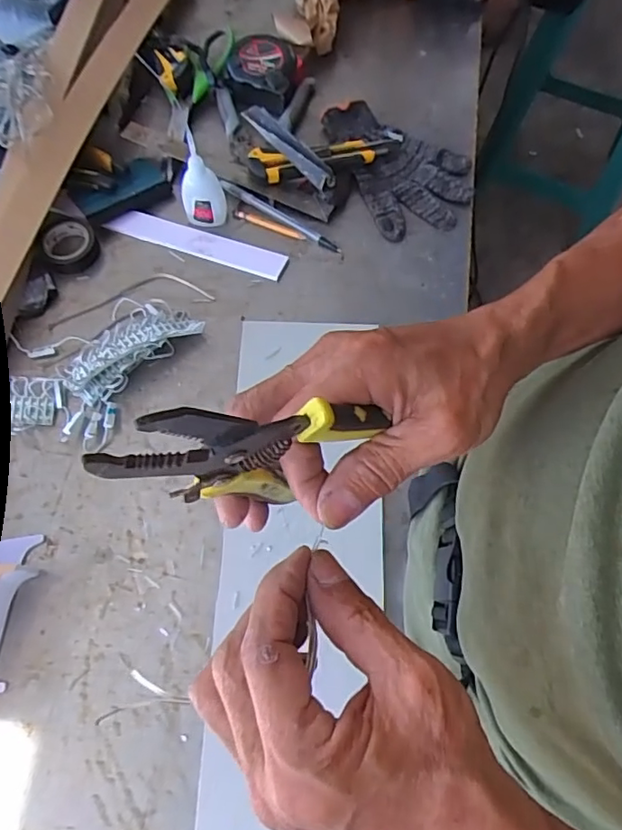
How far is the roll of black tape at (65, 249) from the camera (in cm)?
59.5
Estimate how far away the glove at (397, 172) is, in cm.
64.3
